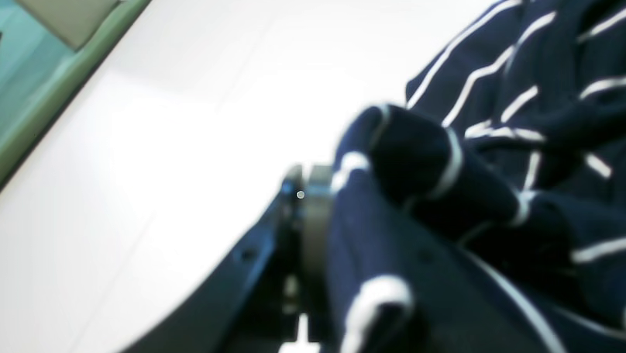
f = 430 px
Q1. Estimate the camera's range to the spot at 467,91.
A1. About 222 mm

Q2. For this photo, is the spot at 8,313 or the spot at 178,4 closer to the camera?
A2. The spot at 8,313

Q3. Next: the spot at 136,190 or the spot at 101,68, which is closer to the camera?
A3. The spot at 136,190

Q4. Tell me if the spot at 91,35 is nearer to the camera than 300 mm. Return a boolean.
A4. False

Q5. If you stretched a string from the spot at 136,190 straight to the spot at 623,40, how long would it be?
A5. About 338 mm

